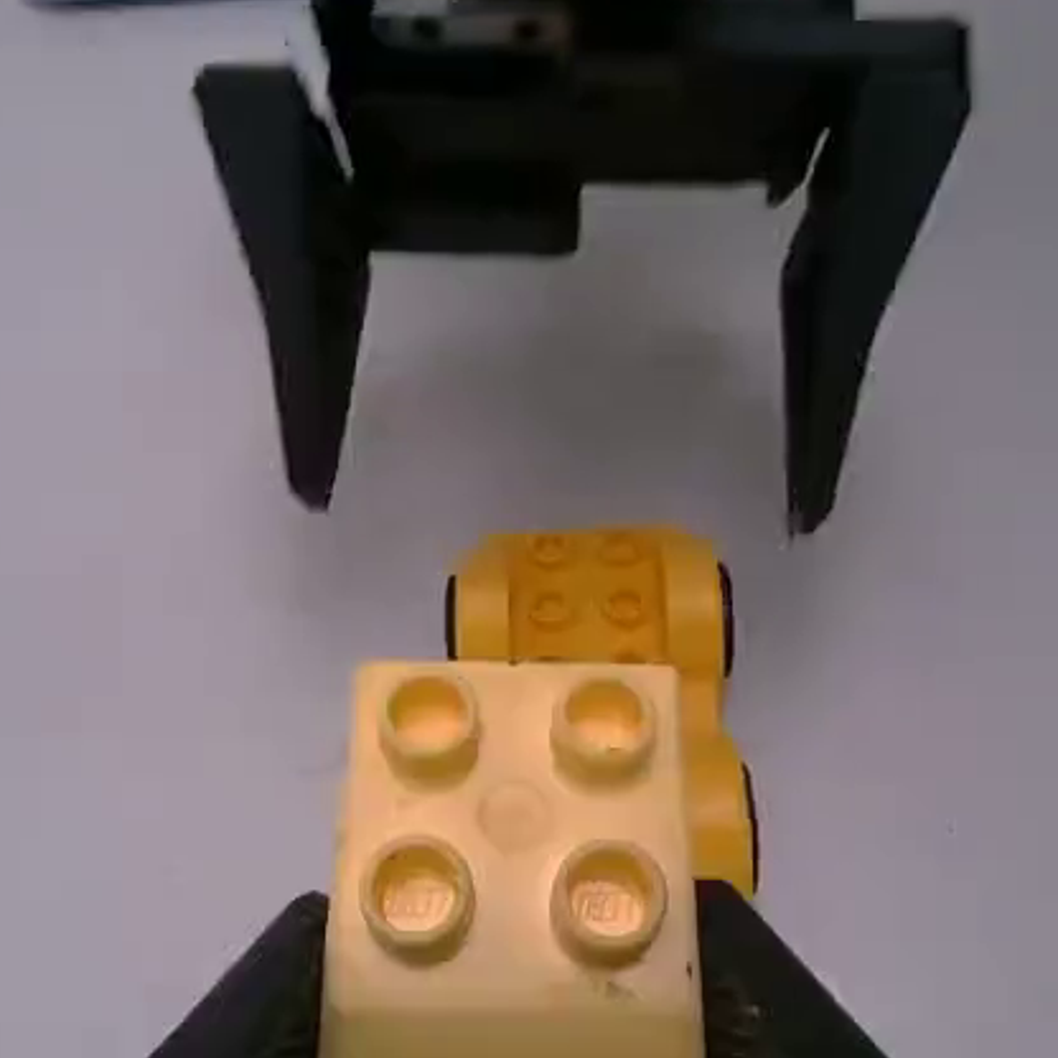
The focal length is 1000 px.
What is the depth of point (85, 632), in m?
0.251
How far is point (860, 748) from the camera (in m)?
0.214
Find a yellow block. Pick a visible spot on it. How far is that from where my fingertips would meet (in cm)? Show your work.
Where the fingertips would meet: at (515, 945), depth ≈ 9.5 cm
Yellow block: at (515, 1000), depth ≈ 8.2 cm
Forward = object depth − fingertip depth = 8.2 − 9.5 = -1.3 cm
Right of the fingertips ≈ 0.0 cm
Down from the fingertips ≈ 0.0 cm
Total distance = √(forward² + right² + down²) = √((-1.3)² + 0.0² + 0.0²) = 1.3 cm
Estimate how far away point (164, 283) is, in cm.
33.0
